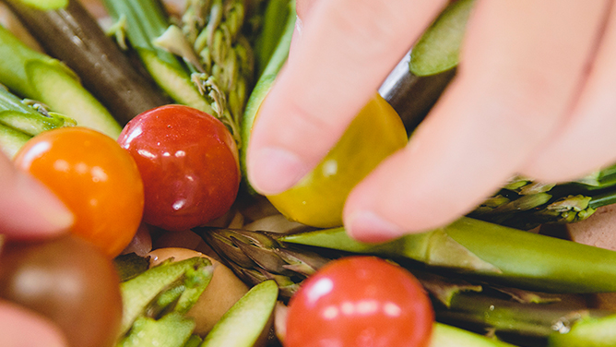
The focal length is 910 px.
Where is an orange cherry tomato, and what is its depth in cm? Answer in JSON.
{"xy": [88, 183], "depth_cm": 16.1}
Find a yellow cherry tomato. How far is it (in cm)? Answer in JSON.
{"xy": [344, 167], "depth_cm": 17.0}
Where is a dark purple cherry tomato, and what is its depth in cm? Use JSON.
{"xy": [57, 297], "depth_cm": 13.5}
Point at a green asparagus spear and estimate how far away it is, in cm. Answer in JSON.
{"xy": [517, 258], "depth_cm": 17.1}
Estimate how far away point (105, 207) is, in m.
0.162
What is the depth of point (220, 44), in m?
0.219
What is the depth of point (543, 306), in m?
0.170
